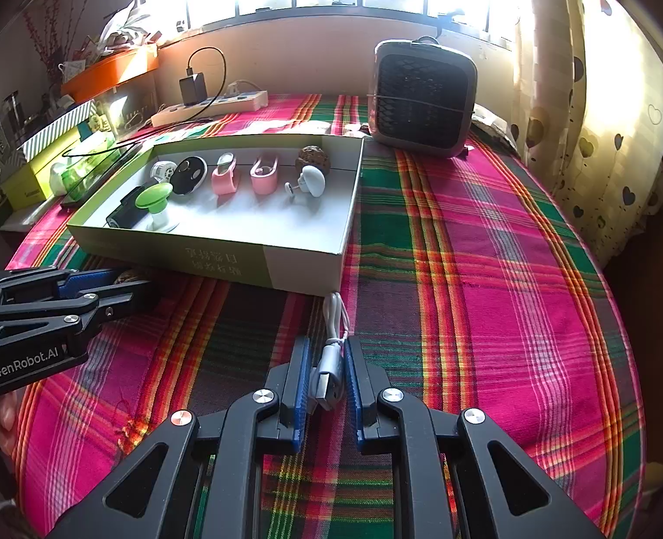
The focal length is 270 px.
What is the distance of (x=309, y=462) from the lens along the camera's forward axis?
0.09m

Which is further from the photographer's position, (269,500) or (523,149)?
(523,149)

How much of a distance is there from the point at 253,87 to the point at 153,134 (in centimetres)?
23.5

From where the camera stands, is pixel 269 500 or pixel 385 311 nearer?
pixel 269 500

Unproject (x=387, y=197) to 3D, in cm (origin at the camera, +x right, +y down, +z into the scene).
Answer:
(4.7, -6.1, 21.8)

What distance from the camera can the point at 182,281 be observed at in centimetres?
15.6

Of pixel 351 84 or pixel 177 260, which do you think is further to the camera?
pixel 351 84

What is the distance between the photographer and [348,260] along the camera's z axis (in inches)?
6.67

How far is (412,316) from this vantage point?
5.64 inches

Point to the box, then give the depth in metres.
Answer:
(300, 268), 0.133 metres

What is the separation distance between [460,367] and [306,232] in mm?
130

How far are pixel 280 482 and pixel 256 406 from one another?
0.163ft

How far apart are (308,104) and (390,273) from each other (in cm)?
42.1

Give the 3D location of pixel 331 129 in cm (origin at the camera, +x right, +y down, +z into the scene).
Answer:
(0.0, -18.9, 32.7)

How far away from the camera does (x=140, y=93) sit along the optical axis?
438mm

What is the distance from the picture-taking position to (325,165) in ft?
0.70

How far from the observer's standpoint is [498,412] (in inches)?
4.04

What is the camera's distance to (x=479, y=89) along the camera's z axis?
42.7 centimetres
